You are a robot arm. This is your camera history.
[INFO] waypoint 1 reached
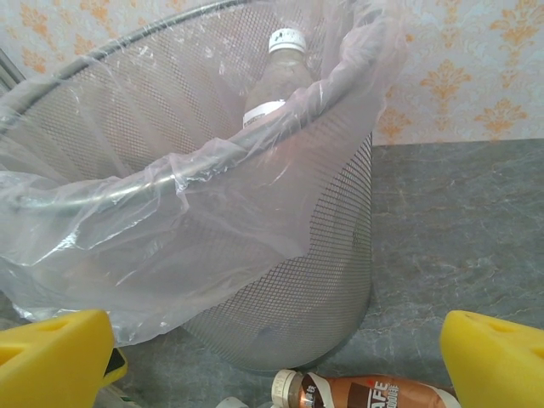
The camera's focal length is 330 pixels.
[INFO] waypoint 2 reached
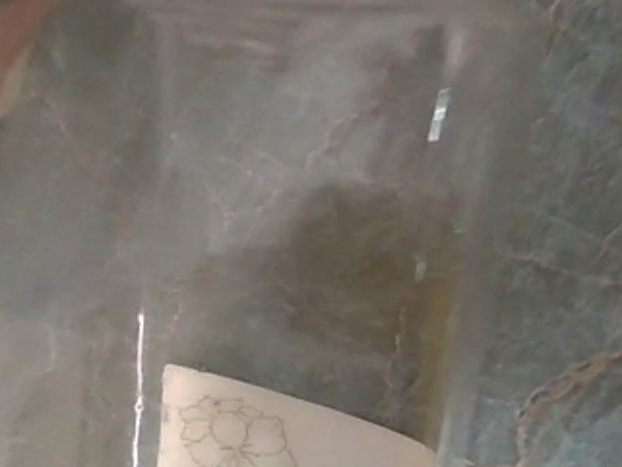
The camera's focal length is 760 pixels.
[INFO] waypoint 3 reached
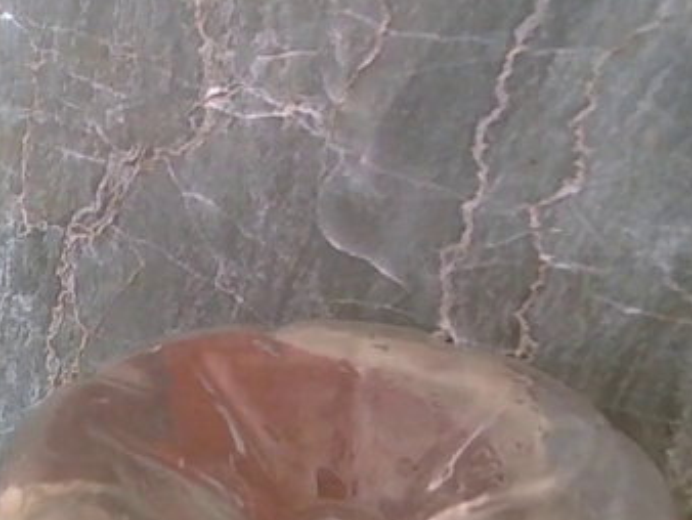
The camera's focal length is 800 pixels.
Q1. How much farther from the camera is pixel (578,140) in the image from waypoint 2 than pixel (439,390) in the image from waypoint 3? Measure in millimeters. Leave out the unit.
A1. 28

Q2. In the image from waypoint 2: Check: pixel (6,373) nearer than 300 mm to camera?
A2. yes

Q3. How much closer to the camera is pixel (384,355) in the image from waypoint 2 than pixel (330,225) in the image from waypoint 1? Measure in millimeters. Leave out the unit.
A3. 85

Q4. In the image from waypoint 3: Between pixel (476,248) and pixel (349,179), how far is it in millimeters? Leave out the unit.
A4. 18

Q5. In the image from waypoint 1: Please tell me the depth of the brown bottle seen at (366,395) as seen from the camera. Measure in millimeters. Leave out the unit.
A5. 252

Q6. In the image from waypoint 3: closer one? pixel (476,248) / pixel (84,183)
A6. pixel (476,248)

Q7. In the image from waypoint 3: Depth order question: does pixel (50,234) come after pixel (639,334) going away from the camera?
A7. yes

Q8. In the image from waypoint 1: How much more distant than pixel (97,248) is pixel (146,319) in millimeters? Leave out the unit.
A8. 30

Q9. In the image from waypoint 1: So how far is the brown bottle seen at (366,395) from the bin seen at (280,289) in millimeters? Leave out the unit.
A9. 121

